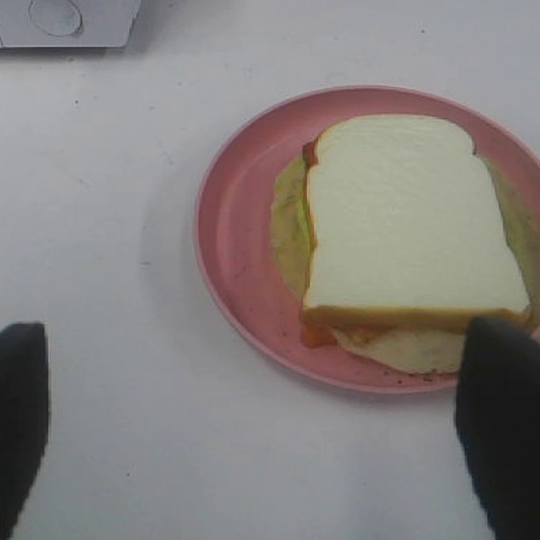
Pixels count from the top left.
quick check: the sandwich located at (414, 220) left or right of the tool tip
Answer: Right
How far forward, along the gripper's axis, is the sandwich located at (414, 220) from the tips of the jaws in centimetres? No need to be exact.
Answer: 24 cm
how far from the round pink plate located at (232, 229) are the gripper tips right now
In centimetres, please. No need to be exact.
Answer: 31 cm
